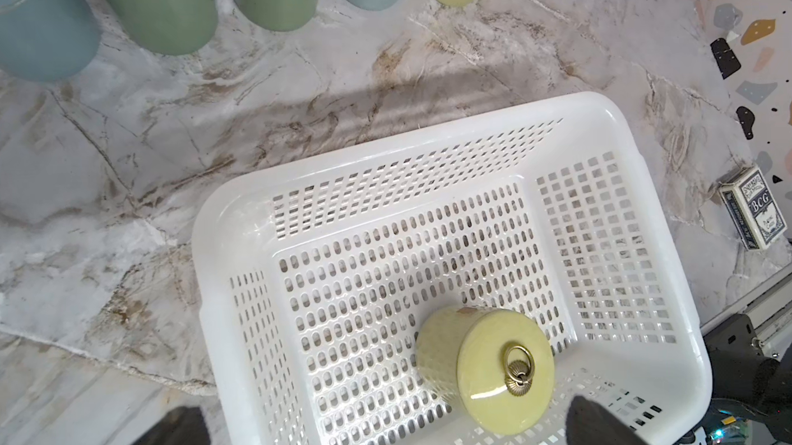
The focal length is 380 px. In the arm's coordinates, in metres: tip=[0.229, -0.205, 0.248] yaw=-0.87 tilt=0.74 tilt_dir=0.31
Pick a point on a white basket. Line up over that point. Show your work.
White basket: at (229, 239)
Where the gripper would land: (297, 333)
Error right in the image ≈ -0.050 m
Error up in the image ≈ 0.060 m
Image right, in the arm's axes = (cos(yaw), sin(yaw)) = (cos(-0.87), sin(-0.87)) = (0.645, -0.764)
Image up, in the arm's axes = (-sin(yaw), cos(yaw)) = (0.764, 0.645)
Move = error right × image right + error up × image up = -0.050 × (0.645, -0.764) + 0.060 × (0.764, 0.645) = (0.014, 0.077) m
Goal = tip + move = (0.229, -0.205) + (0.014, 0.077) = (0.243, -0.128) m
Length of the move = √(0.014² + 0.077²) = 0.078 m
Lined up before moving (within 0.02 m)? 0.078 ≥ 0.02, so no
